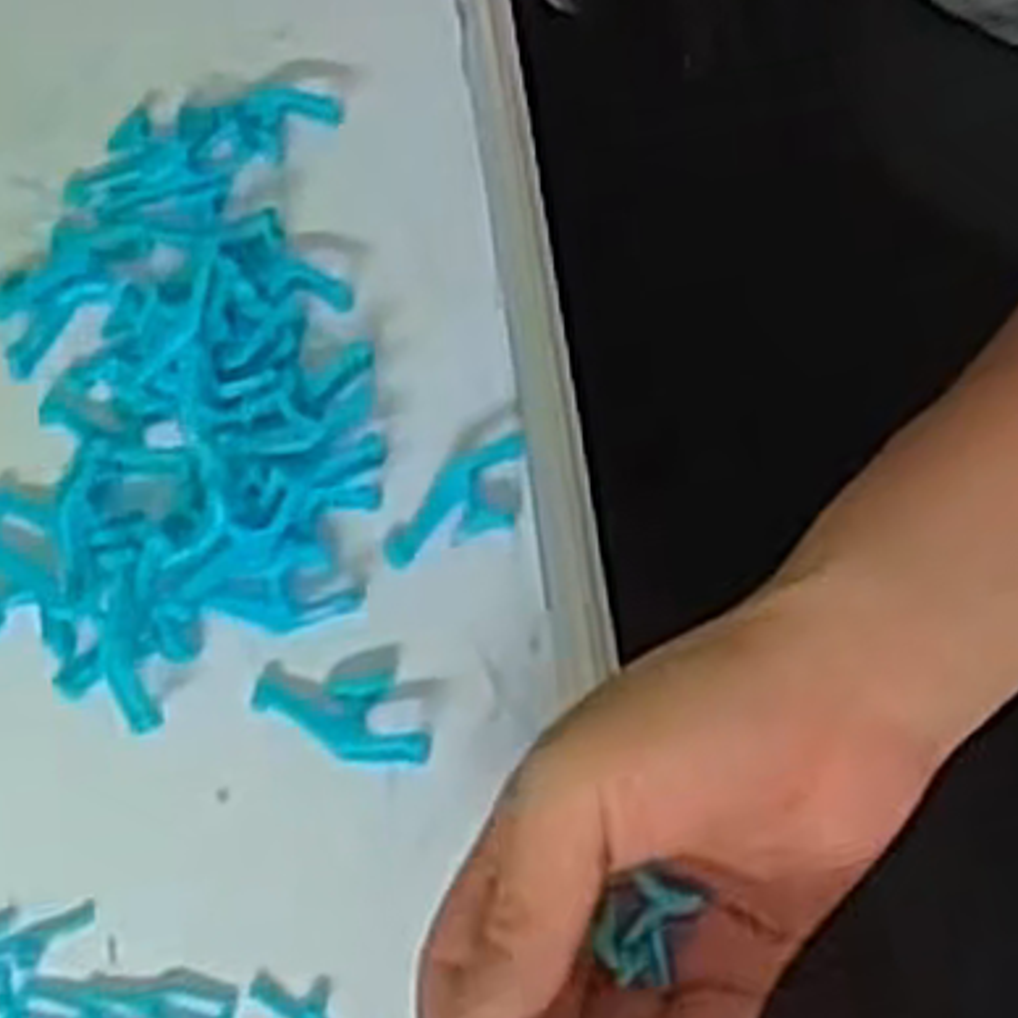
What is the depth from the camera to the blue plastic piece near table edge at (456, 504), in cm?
56.2
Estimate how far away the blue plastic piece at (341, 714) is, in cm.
53.3
